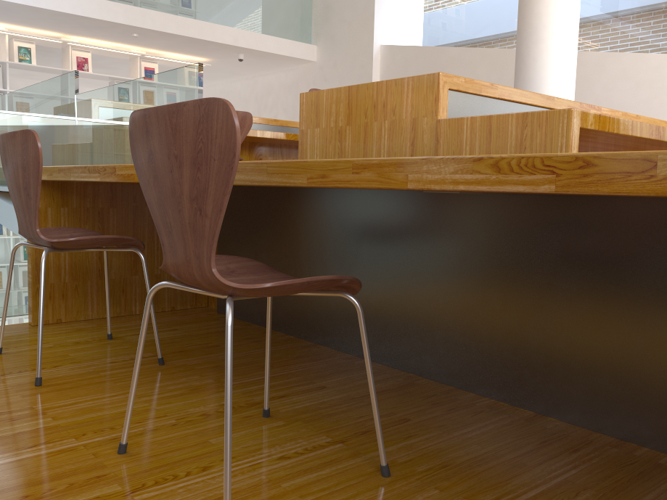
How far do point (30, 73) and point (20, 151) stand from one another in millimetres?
10311

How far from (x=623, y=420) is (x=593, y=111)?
1733 mm

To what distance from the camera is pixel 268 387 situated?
5.04ft

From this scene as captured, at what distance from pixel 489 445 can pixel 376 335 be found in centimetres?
70

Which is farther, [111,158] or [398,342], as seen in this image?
[111,158]

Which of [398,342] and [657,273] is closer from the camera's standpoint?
[657,273]

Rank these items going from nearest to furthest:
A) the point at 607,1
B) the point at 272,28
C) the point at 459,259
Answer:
the point at 459,259
the point at 607,1
the point at 272,28

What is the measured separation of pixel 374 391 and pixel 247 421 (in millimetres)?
422

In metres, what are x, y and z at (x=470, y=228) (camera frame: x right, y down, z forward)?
(0.38, -0.06, 1.78)

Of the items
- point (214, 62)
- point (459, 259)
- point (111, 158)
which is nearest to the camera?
point (459, 259)

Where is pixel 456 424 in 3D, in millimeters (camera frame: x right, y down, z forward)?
(297, 420, 1549)

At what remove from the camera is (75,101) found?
416 cm

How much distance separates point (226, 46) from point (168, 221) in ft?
24.9

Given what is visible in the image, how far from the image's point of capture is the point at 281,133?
15.2ft

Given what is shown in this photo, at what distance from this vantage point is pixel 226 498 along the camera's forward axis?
1.02 meters

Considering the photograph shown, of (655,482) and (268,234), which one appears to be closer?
(655,482)

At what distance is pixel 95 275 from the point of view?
260 cm

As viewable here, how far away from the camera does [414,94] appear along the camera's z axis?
222 centimetres

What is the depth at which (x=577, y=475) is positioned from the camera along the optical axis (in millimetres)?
1282

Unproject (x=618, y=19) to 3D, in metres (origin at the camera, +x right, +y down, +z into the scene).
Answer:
(2.74, -2.22, 6.19)

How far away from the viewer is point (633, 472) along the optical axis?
130 cm

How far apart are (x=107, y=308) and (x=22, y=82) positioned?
1090 cm

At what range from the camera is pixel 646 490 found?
4.02 feet
